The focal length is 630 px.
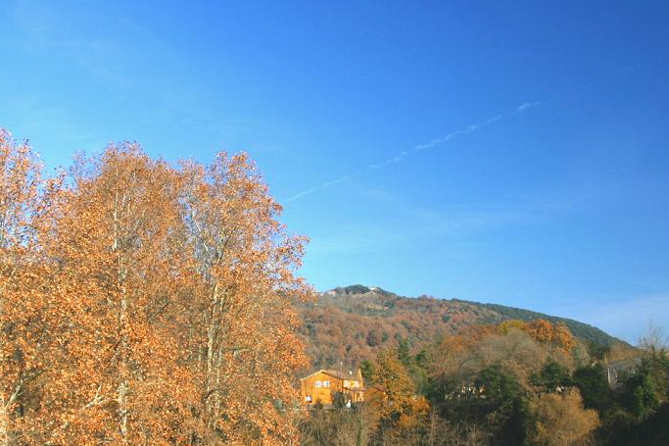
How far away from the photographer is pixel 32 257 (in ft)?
47.5

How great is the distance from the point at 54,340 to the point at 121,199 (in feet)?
29.6

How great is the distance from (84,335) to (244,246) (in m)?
11.6

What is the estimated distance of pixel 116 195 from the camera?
21426mm

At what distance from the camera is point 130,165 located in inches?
927

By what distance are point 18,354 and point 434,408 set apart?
143 feet

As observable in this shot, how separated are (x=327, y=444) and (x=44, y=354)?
39.6 meters

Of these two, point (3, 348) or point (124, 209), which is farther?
point (124, 209)

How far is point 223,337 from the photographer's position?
24777mm

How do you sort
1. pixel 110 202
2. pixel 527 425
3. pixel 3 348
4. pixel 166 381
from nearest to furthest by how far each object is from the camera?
pixel 3 348, pixel 166 381, pixel 110 202, pixel 527 425

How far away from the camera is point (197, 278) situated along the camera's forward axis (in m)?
24.5

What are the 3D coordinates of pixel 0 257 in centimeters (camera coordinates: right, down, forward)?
(-754, 77, 1391)

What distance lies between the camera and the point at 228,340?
81.5ft

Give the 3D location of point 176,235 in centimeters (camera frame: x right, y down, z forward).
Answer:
(-634, 53, 2514)

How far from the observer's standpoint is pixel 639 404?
145 feet

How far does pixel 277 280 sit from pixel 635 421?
103 feet

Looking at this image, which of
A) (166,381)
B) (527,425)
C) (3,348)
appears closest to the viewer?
(3,348)

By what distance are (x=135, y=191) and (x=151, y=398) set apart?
8.27 metres

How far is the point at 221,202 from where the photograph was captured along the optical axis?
25.8m

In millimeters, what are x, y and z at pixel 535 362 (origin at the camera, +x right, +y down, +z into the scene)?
(19218, 13444, 61306)

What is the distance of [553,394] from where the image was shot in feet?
152

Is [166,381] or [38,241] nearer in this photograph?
[38,241]

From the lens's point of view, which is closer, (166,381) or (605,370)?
(166,381)
